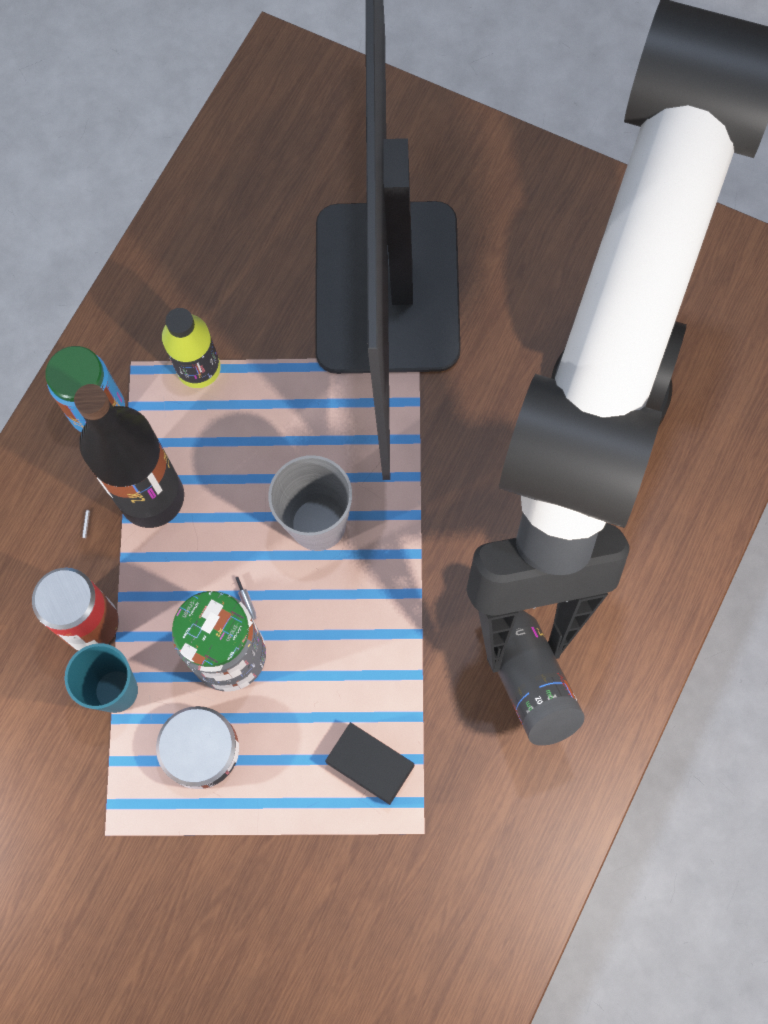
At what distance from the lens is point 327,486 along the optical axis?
1.567 m

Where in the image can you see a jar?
(76,374)

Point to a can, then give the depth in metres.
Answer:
(197,747), 1.495 metres

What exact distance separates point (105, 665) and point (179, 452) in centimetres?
26.4

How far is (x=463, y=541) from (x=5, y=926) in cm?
64.1

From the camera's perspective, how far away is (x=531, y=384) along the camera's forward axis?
3.929ft

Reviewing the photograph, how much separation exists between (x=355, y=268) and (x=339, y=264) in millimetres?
20

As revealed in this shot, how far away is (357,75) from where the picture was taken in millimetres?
1774

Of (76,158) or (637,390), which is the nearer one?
(637,390)

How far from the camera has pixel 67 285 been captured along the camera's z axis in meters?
2.396

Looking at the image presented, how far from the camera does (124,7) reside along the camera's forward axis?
100.66 inches

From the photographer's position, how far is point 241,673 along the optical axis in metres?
1.481

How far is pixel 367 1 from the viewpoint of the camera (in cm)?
126.9

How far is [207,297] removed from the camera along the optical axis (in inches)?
66.57

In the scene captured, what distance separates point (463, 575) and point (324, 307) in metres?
0.362

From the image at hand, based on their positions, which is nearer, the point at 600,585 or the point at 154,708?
the point at 600,585

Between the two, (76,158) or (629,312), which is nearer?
(629,312)

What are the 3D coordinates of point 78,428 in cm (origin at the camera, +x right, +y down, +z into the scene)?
(-35.2, -9.6, 162.8)

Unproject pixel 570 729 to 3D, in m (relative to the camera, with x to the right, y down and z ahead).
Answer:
(0.184, 0.215, 1.395)
